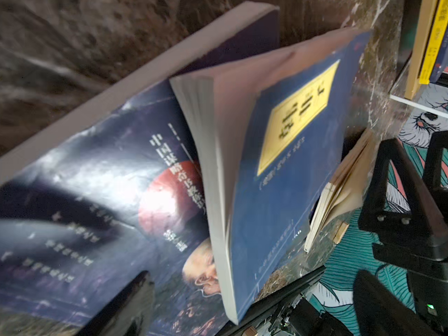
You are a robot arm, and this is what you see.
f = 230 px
Question: For a straight-on approach to the spread books at x=51, y=218, what lateral and vertical repositioning does the gripper need first?
Answer: Left 66 millimetres, up 33 millimetres.

